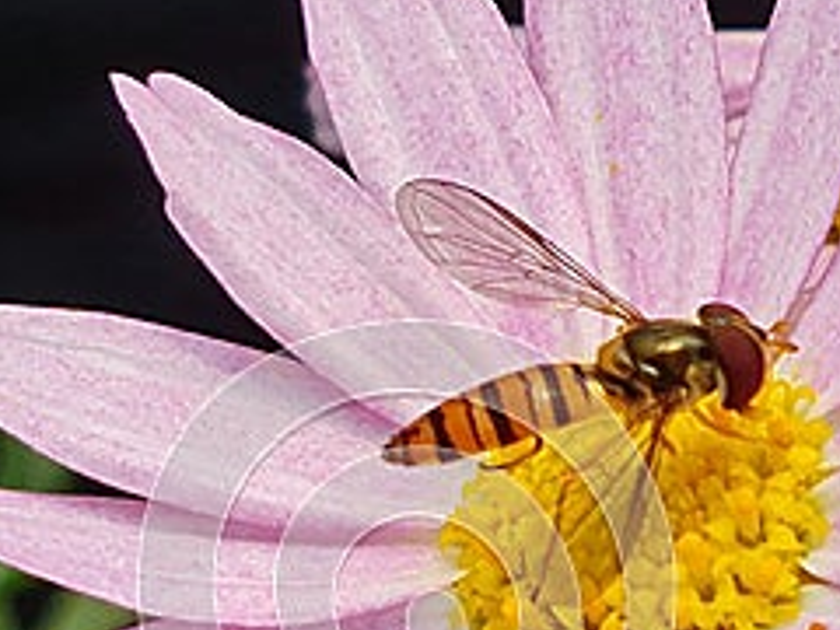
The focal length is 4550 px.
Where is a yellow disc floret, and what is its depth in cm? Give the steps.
Location: (645, 540)
Endpoints: (460, 603), (824, 474)
Span in pixels = √((824 - 460)² + (603 - 474)²) = 386 px
Physical span ≈ 1.0 cm
Distance = focal length × physical span / span in pixels = 4550 × 1.0 / 386 = 11.8 cm
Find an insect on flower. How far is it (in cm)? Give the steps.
Location: (565, 386)
Endpoints: (407, 232), (750, 400)
Span in pixels = √((750 - 407)² + (400 - 232)²) = 382 px
Physical span ≈ 1.0 cm
Distance = focal length × physical span / span in pixels = 4550 × 1.0 / 382 = 11.9 cm
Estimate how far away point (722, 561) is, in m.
0.122
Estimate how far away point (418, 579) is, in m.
0.125
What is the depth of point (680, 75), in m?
0.124
